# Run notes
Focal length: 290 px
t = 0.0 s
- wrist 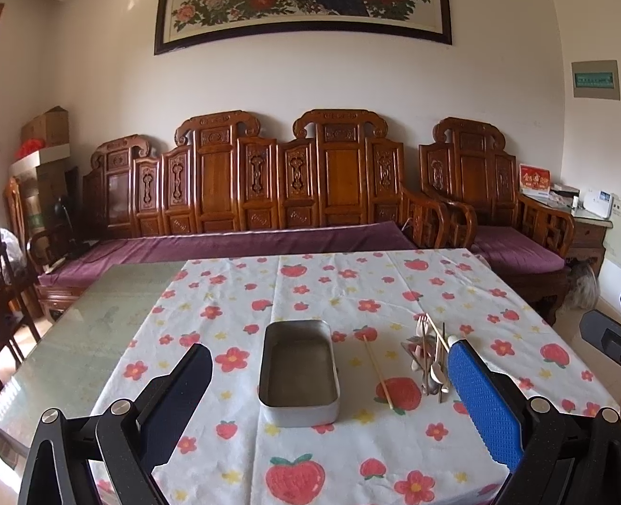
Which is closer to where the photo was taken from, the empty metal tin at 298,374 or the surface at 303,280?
the empty metal tin at 298,374
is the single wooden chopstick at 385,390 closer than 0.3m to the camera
no
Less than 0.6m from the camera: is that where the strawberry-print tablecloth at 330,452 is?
yes
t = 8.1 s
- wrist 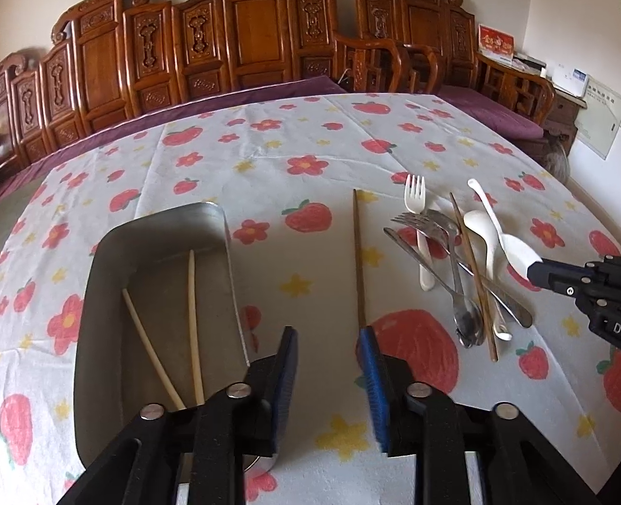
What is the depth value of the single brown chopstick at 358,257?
0.26m
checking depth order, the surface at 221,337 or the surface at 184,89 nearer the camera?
the surface at 221,337
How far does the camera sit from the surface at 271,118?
0.51m
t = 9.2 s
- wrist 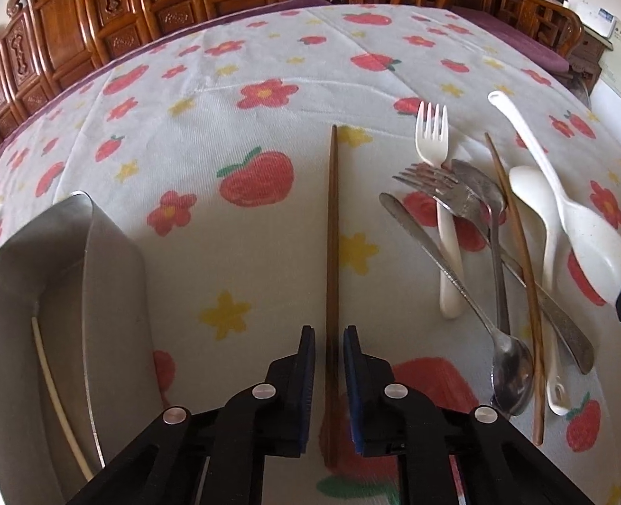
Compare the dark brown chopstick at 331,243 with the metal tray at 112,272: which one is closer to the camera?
the metal tray
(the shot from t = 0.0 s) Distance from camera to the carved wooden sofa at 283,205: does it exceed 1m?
yes
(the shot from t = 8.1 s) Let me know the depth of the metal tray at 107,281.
0.21m
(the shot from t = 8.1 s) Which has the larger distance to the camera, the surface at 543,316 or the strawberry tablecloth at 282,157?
the strawberry tablecloth at 282,157
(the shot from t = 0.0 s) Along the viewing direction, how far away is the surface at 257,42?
1.34m
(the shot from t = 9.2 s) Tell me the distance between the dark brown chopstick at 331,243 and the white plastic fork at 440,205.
0.07m
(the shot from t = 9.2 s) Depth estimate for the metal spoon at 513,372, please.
0.10m
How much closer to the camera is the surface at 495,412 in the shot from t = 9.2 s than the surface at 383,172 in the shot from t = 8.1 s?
0.30m
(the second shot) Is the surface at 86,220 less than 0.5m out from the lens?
yes
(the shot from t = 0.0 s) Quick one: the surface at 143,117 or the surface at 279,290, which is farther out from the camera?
the surface at 143,117
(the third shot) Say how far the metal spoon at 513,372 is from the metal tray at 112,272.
0.19m
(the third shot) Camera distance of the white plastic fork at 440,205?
0.15m
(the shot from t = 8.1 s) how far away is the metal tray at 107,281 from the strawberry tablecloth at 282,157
0.28m
